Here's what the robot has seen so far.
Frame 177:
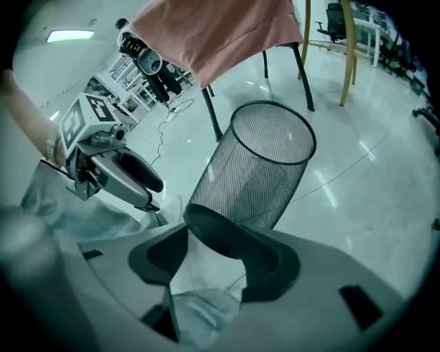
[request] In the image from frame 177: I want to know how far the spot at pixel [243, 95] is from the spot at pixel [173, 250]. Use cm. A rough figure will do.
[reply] 86 centimetres.
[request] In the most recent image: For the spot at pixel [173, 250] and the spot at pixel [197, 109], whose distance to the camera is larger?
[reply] The spot at pixel [197, 109].
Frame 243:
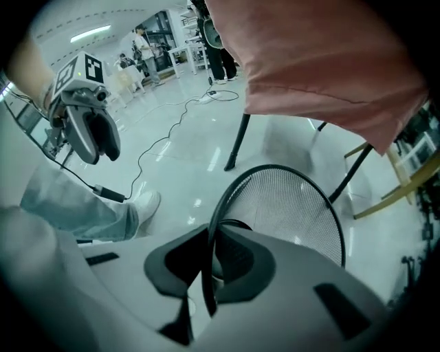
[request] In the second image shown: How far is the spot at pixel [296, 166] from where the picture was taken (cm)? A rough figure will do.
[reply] 43 centimetres.
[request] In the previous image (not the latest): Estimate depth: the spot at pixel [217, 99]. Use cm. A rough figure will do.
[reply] 75 centimetres.
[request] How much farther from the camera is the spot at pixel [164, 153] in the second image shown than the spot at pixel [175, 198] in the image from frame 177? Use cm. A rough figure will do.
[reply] 15 centimetres.
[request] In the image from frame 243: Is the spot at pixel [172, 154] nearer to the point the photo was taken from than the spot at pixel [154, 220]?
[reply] No.
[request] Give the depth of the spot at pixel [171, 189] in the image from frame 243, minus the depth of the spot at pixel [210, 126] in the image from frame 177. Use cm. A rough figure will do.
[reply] -14 centimetres.
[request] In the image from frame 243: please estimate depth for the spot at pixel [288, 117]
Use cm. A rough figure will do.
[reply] 61 centimetres.
